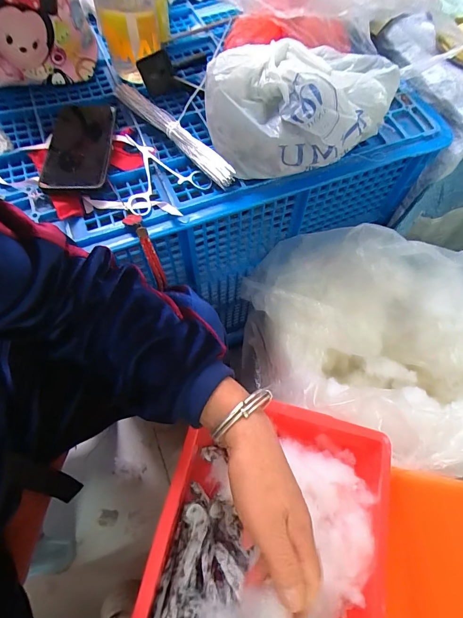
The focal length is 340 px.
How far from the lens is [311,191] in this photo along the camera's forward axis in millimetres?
484

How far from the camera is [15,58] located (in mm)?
456

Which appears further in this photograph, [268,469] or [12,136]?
[12,136]

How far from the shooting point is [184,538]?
1.346 ft

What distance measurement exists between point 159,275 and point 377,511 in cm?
37.6

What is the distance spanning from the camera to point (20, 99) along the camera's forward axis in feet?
1.635

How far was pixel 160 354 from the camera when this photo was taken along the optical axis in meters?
0.321

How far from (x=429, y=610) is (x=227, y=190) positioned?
20.50 inches

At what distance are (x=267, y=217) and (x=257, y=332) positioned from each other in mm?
185

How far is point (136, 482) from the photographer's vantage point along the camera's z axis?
76.6cm

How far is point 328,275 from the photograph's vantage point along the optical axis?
0.500 metres

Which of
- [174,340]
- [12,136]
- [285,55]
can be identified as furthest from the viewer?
[12,136]

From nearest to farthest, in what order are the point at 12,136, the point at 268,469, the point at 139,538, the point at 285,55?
the point at 268,469
the point at 285,55
the point at 12,136
the point at 139,538

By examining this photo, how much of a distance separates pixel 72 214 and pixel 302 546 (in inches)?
16.35

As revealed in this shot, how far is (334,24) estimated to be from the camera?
459 mm

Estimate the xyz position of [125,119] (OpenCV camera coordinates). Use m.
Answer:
(-0.153, -0.275, 0.498)

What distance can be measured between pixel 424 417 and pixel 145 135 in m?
0.553

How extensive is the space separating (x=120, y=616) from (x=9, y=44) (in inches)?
34.63

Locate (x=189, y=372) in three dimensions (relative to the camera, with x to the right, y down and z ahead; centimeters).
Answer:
(-3.8, 5.8, 31.3)

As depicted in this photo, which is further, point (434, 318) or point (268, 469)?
point (434, 318)

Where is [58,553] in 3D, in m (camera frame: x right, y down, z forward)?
(-0.330, 0.467, 0.657)

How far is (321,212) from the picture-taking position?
551mm

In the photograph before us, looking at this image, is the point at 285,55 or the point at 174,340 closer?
the point at 174,340
